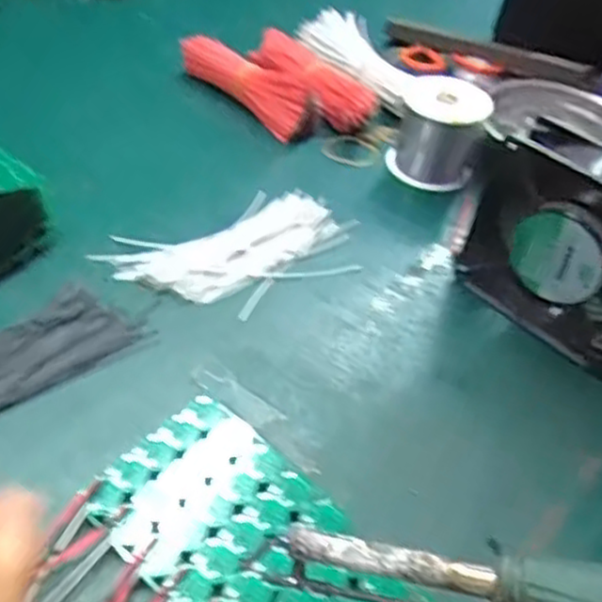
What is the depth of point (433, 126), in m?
0.567
